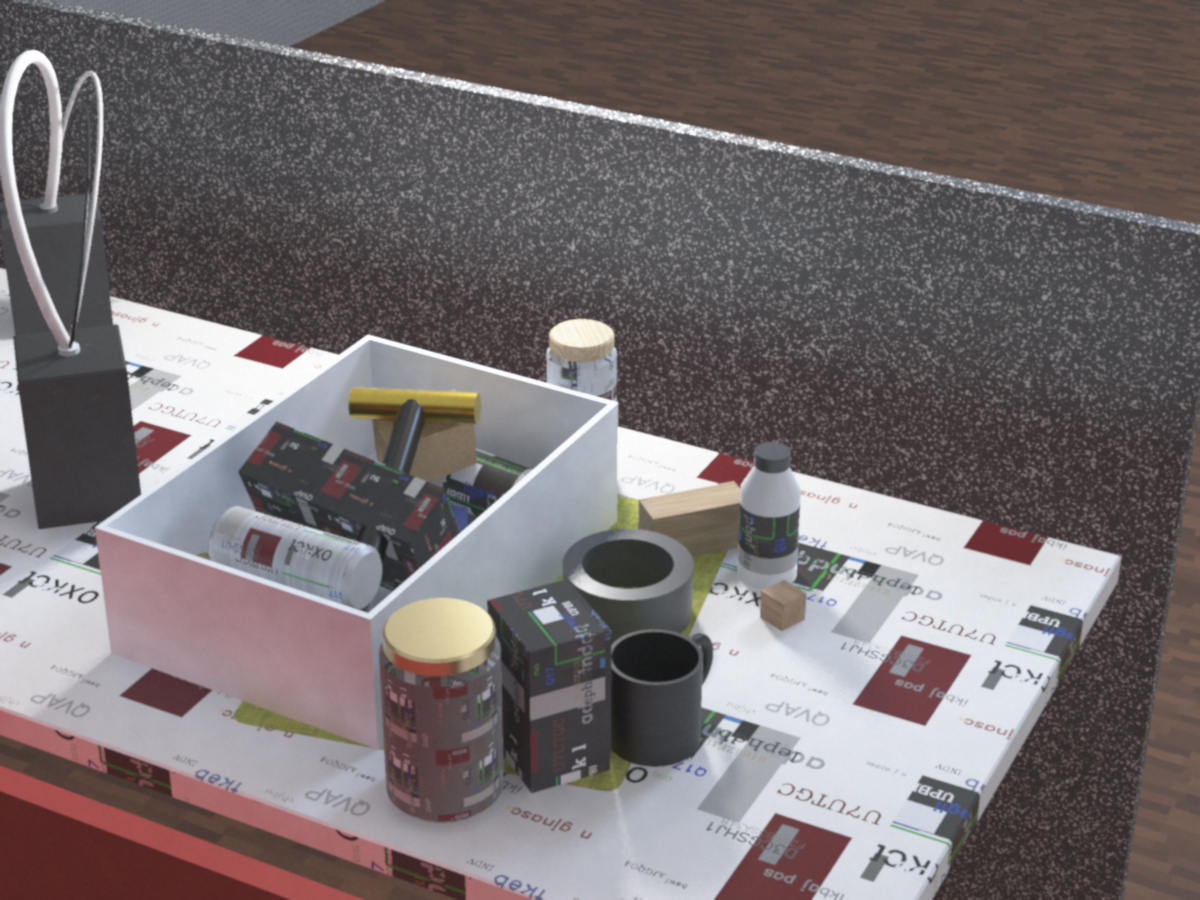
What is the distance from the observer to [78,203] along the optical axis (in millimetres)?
2313

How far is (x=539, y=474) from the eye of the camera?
1.860 meters

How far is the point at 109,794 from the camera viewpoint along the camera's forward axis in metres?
2.880

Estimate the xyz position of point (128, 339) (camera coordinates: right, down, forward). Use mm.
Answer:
(-482, -113, 2322)

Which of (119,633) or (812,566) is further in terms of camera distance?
(812,566)

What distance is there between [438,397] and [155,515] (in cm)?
25.8

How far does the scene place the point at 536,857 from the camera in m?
1.625

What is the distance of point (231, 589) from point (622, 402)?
73.4 centimetres

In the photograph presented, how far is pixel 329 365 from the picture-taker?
2018 millimetres

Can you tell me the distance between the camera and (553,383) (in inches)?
79.41

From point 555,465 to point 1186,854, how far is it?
50.16 inches

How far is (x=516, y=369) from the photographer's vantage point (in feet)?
7.971

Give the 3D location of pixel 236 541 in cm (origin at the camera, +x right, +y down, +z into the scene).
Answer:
(-28.3, 7.1, 176.9)

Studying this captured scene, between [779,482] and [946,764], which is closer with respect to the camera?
[946,764]

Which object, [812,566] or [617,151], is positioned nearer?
[812,566]

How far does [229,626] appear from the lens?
1754 millimetres

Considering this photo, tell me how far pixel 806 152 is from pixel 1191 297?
1.265 feet

